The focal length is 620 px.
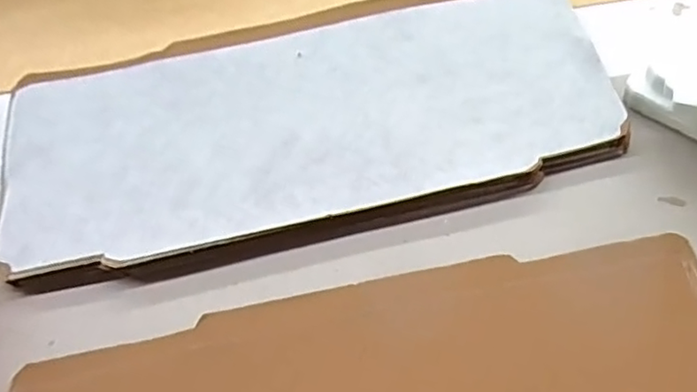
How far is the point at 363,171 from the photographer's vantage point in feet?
1.395

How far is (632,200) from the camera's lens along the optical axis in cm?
40.1

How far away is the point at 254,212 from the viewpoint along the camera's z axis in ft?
1.396

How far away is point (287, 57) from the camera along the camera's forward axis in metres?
0.498

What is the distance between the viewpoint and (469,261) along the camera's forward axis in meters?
0.397

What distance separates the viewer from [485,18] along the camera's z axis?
47.9cm

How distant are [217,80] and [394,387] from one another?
10.66 inches

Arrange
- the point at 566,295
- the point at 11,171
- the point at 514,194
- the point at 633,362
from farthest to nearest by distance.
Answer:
the point at 11,171 → the point at 514,194 → the point at 566,295 → the point at 633,362

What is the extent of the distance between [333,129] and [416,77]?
74 millimetres

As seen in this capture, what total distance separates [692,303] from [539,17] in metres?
0.244

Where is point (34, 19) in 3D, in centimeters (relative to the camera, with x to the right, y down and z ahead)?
(-26.4, -14.9, 58.8)

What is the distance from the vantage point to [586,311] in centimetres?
35.5

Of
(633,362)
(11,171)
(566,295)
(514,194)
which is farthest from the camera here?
(11,171)

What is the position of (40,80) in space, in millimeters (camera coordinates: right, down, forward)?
(-232, -86, 523)

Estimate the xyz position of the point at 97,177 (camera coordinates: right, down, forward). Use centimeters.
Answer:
(-16.7, -1.1, 45.3)

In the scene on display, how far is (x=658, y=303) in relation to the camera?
34.5 cm

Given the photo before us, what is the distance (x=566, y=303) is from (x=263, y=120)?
24.8cm

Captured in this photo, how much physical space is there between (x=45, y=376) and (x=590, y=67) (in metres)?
0.410

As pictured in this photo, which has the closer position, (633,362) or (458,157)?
(633,362)

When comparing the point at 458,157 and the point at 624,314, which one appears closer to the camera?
the point at 624,314

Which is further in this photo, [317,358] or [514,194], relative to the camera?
[514,194]

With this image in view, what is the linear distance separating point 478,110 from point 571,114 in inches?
2.59

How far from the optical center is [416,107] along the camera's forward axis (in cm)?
44.7
